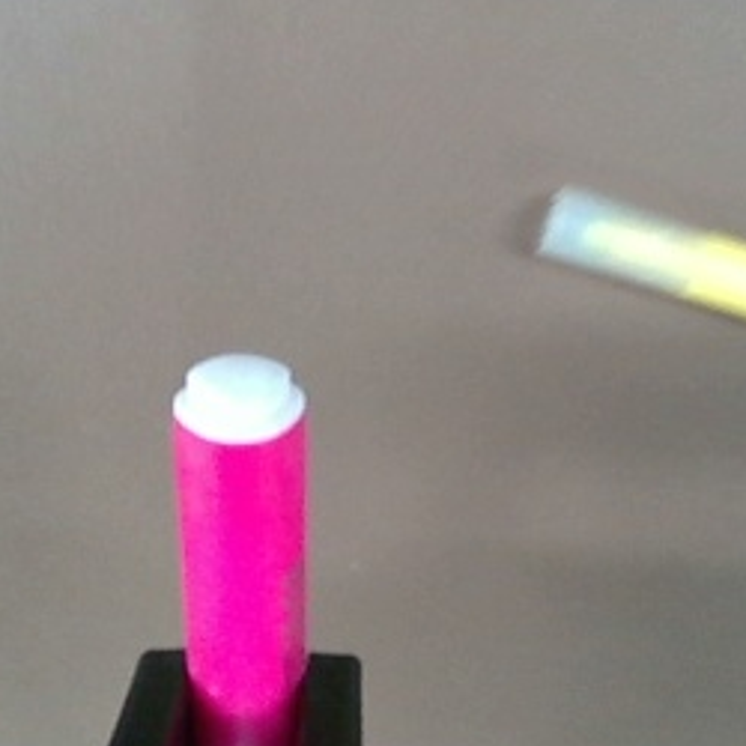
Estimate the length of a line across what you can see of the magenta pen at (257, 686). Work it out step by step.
Physical size: about 1.3 cm
Edge pixels: (189, 686), (299, 686)
Apparent size = 299 - 189 = 110 px
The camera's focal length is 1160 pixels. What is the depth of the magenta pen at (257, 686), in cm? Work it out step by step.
Distance from the camera = focal length * physical size / apparent size = 1160 * 1.3 / 110 = 13.7 cm
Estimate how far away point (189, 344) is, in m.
0.277
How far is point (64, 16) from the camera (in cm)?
26.6
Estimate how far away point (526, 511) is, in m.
0.280
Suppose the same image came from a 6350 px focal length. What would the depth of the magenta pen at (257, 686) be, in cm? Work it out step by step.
Distance from the camera = focal length * physical size / apparent size = 6350 * 1.3 / 110 = 75.0 cm
